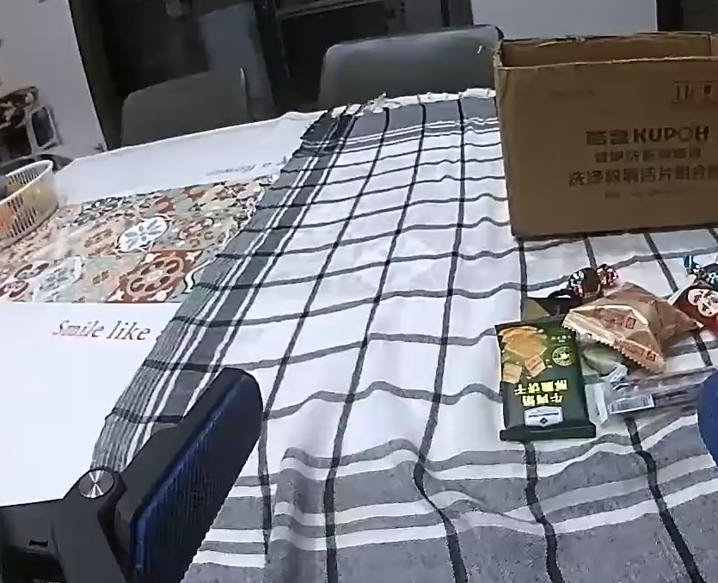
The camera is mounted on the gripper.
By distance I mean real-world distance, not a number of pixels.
The distance of the spot at (53, 94) from the spot at (359, 315) is about 2230 mm.
The distance of the spot at (241, 211) from the spot at (409, 114) is about 340 mm.
The distance of the spot at (110, 29) from the spot at (278, 189) is about 1788 mm.
Of the spot at (278, 189) and the spot at (53, 94), the lower depth value goes to the spot at (278, 189).
Judging by eye, the spot at (93, 66) is 1867 mm from the camera.
For the spot at (409, 114) versus the spot at (359, 315), the deeper object is the spot at (409, 114).
Relative to the camera, the spot at (241, 211) sits at a depth of 635 mm.
The depth of the spot at (110, 29) is 1850 mm.
